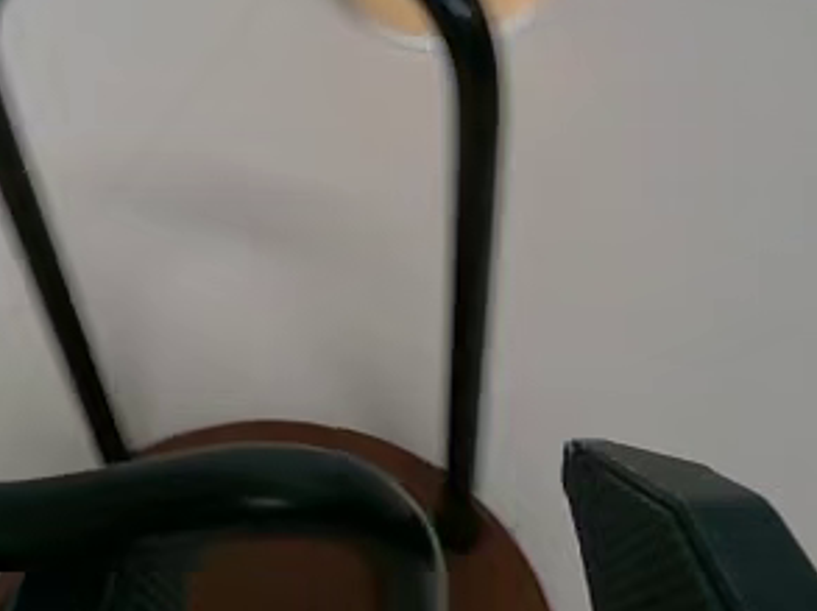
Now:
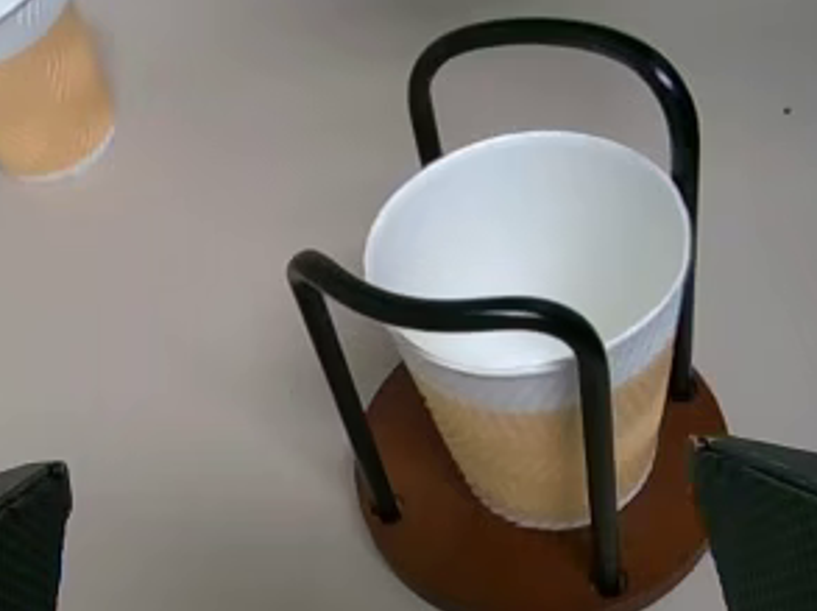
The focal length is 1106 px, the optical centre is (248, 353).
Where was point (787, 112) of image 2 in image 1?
out of view
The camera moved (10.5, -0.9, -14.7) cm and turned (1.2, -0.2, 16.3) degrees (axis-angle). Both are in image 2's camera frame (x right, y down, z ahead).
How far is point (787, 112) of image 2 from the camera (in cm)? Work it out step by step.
In image 1: out of view, so can't triangulate
Estimated depth ≈ 35.7 cm
